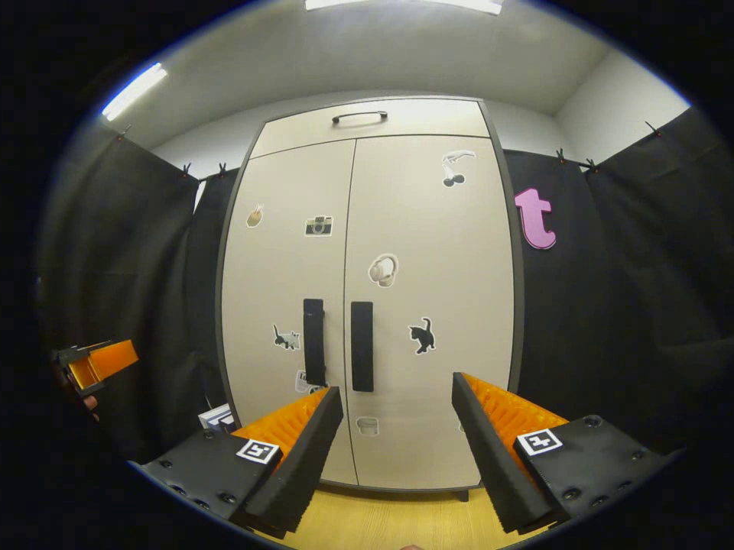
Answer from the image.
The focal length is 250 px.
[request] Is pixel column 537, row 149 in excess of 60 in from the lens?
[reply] no
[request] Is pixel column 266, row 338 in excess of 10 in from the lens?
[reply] yes
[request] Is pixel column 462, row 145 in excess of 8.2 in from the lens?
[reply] yes
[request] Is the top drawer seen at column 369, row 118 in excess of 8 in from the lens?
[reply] yes
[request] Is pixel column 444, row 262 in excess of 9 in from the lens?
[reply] yes
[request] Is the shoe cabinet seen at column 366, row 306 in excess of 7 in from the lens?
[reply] yes
